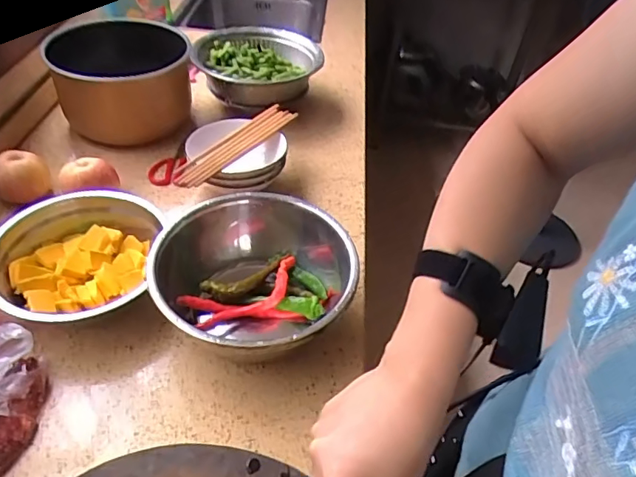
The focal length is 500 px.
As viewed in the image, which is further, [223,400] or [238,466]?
[223,400]

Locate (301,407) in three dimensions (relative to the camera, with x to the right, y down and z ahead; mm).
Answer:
(-18, 183, 541)

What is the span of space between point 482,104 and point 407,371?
2.505 m

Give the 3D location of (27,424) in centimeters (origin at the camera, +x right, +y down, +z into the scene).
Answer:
(-29.2, 18.7, 50.0)

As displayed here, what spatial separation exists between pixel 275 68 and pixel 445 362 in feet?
2.712

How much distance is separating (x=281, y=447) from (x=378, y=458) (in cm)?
22.3

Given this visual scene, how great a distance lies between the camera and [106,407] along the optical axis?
52.6 cm

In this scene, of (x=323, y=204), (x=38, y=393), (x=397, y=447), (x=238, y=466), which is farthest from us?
(x=323, y=204)

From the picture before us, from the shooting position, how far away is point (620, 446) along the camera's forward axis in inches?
8.00

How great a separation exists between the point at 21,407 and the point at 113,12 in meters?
0.799

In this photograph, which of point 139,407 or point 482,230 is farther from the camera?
point 139,407

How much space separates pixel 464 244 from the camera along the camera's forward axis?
0.374m

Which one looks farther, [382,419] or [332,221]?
[332,221]

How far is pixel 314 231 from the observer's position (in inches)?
27.76

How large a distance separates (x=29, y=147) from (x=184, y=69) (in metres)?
0.311

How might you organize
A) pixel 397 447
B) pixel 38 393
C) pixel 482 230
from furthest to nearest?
pixel 38 393 > pixel 482 230 > pixel 397 447

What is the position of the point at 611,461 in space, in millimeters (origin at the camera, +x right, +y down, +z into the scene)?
(121, 92, 205)

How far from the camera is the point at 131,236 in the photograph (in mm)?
672

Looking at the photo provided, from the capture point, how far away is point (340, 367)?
1.920 ft

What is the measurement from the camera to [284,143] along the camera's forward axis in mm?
768

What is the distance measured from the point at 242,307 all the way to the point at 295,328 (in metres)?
0.078

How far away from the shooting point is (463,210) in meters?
0.365

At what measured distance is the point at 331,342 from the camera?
0.609 m
